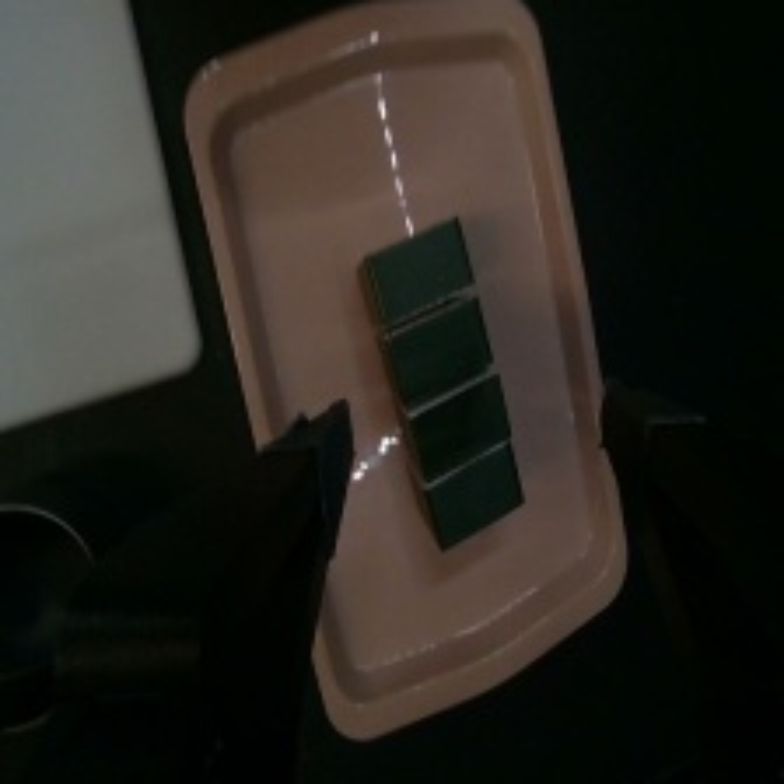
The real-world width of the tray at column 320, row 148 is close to 6.0 inches.
